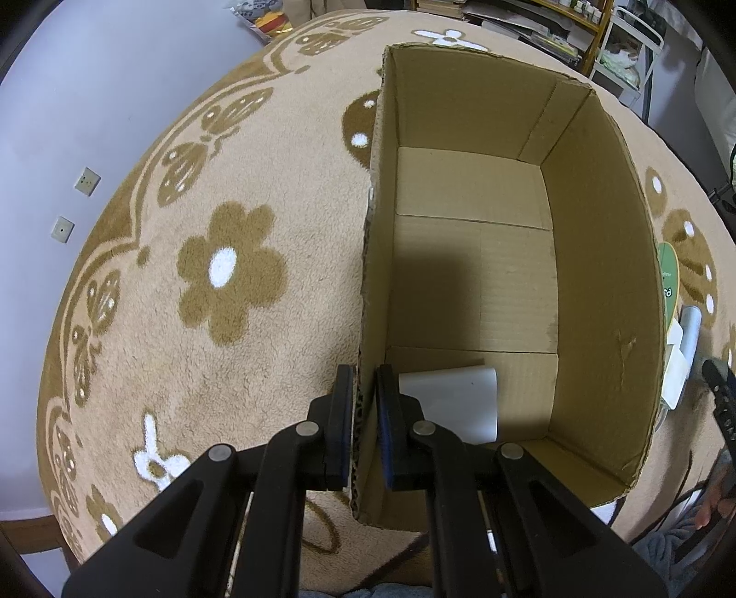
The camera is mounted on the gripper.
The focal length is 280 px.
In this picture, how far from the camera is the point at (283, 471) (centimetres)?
It's roughly 5.8 centimetres from the lens.
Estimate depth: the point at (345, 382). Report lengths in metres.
The point at (345, 382) sits about 0.099 metres away.
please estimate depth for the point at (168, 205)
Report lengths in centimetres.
It's about 24.8 centimetres away.
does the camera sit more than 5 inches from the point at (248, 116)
Yes.
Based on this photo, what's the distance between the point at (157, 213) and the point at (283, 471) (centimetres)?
Around 32.0 centimetres.
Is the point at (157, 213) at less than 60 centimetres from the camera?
Yes.
